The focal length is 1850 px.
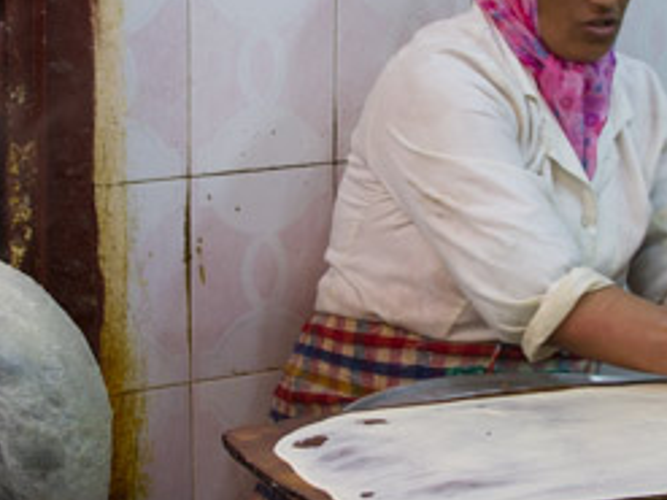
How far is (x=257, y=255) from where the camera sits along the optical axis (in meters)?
3.19

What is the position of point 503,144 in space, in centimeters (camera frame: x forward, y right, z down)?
(284, 26, -16)

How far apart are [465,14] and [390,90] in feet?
0.66

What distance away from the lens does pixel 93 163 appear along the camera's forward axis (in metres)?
3.00

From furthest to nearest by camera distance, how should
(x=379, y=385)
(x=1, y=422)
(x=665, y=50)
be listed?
(x=665, y=50)
(x=379, y=385)
(x=1, y=422)

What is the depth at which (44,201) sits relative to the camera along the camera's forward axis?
297cm

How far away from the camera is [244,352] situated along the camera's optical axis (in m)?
3.21

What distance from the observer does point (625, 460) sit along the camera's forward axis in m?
2.32

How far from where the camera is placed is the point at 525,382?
2.68m

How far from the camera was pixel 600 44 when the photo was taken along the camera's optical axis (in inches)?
117

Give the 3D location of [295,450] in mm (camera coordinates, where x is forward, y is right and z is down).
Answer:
(2362, -48, 255)

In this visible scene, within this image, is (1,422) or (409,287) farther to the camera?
(409,287)

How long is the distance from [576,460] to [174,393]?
101cm

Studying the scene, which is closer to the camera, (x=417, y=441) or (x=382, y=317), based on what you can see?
(x=417, y=441)

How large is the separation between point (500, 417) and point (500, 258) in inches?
13.3

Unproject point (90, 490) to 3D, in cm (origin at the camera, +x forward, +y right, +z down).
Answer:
(238, -31, 31)

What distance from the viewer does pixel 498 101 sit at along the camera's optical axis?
2911mm

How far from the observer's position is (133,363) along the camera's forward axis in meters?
3.11

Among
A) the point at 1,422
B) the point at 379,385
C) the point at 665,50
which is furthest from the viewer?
the point at 665,50

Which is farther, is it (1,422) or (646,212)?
(646,212)

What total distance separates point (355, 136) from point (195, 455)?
0.62m

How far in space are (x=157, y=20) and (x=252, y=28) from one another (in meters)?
0.17

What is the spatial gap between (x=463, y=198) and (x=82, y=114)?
24.9 inches
